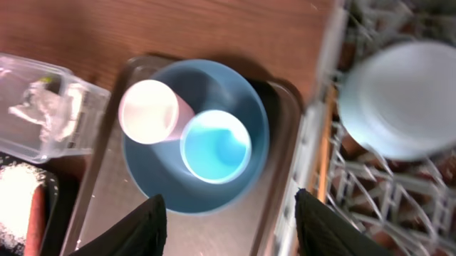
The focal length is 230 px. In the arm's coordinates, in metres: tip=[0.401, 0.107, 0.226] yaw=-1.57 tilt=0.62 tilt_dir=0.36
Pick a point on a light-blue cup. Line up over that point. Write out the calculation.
Light-blue cup: pixel (216, 144)
Where the gripper would land: (267, 177)
Error right in the picture ≈ -0.068 m
Error up in the picture ≈ 0.044 m
Picture right, in the arm's axes = (cos(yaw), sin(yaw)) = (cos(-1.57), sin(-1.57)) = (0.001, -1.000)
Picture up, in the arm's axes = (-sin(yaw), cos(yaw)) = (1.000, 0.001)
Move = error right * picture right + error up * picture up = -0.068 * (0.001, -1.000) + 0.044 * (1.000, 0.001) = (0.044, 0.068) m
Goal = tip + move = (0.401, 0.107) + (0.044, 0.068) = (0.445, 0.175) m
Distance to move = sqrt(0.044^2 + 0.068^2) = 0.081 m
Lined up before moving (within 0.02 m)? 0.081 >= 0.02, so no
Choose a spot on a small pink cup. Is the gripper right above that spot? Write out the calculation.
Small pink cup: pixel (155, 114)
Where the gripper would land: (267, 177)
Error right in the picture ≈ -0.124 m
Error up in the picture ≈ 0.076 m
Picture right, in the arm's axes = (cos(yaw), sin(yaw)) = (cos(-1.57), sin(-1.57)) = (0.001, -1.000)
Picture up, in the arm's axes = (-sin(yaw), cos(yaw)) = (1.000, 0.001)
Move = error right * picture right + error up * picture up = -0.124 * (0.001, -1.000) + 0.076 * (1.000, 0.001) = (0.076, 0.124) m
Goal = tip + move = (0.401, 0.107) + (0.076, 0.124) = (0.477, 0.231) m
Distance to move = sqrt(0.076^2 + 0.124^2) = 0.145 m
Lined up (within 0.02 m)? 0.145 >= 0.02, so no
